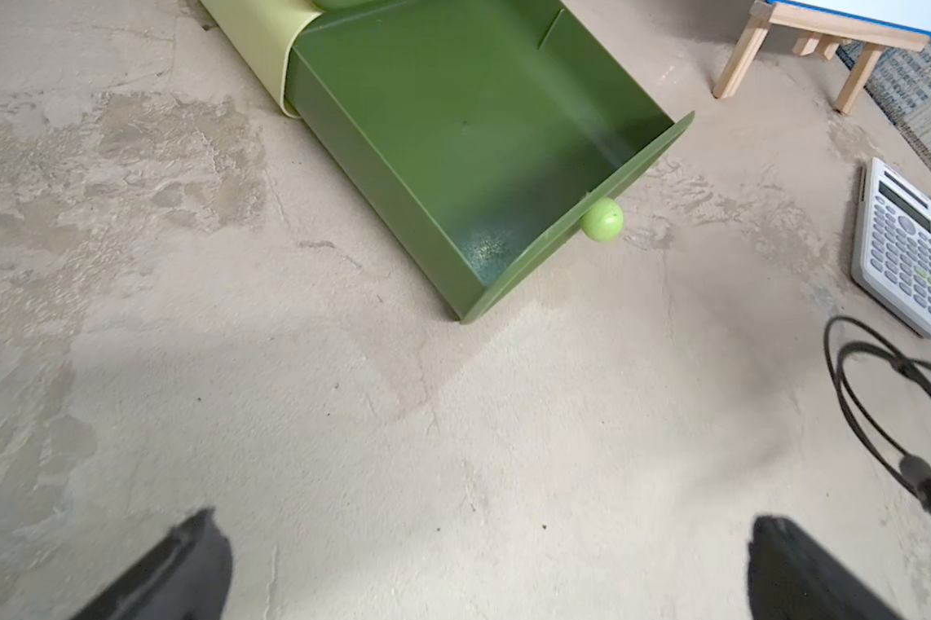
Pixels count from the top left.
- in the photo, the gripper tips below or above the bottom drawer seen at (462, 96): below
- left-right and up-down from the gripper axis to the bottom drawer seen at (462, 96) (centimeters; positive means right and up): (-2.1, 0.0)
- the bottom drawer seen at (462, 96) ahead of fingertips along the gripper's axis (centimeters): 29.9
